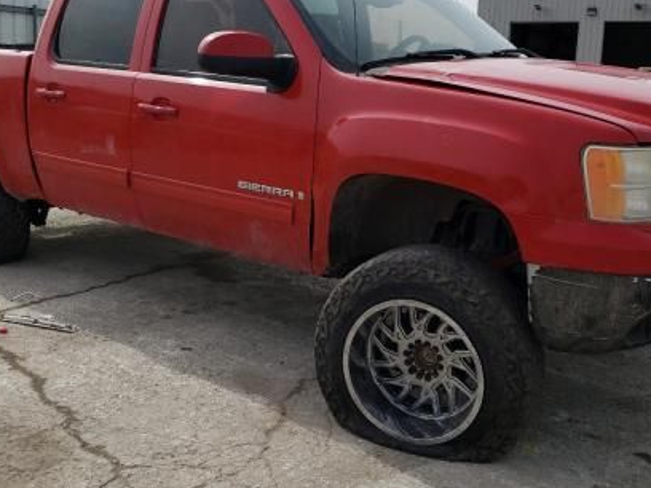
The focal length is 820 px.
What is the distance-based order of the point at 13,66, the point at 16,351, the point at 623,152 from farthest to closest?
1. the point at 13,66
2. the point at 16,351
3. the point at 623,152

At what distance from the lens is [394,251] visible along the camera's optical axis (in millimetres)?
3190

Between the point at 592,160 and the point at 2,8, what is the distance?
19.3 m

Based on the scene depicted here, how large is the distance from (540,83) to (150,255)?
3.62 m

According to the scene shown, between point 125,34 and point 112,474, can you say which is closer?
point 112,474

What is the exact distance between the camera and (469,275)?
9.67 ft

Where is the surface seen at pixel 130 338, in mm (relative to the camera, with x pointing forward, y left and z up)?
(4288, 1001, -484)

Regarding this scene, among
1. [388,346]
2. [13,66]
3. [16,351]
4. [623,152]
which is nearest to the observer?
[623,152]

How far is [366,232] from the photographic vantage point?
3.52m

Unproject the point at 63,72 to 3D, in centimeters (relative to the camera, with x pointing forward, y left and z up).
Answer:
(456, 145, 95)

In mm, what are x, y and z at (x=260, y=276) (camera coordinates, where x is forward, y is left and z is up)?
(5519, 430, -216)

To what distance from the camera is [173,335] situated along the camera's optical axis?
14.3ft

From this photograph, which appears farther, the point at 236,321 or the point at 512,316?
the point at 236,321

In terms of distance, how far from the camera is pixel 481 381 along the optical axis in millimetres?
2958

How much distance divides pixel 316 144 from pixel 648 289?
4.70 ft

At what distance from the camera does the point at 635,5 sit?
1167 inches

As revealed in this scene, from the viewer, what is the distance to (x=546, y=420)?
3520 millimetres

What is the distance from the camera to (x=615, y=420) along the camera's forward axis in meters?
3.54

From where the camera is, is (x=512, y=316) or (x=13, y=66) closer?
(x=512, y=316)

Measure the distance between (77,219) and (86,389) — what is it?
3.61 meters

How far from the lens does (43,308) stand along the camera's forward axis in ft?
15.5

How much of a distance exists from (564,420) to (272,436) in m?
1.26

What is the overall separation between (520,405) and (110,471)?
1476mm
